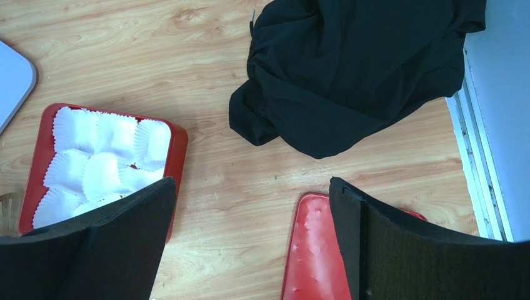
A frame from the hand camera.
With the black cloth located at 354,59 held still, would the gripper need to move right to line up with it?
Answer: yes
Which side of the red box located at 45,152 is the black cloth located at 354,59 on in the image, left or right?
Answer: right
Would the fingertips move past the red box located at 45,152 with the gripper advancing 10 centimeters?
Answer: no
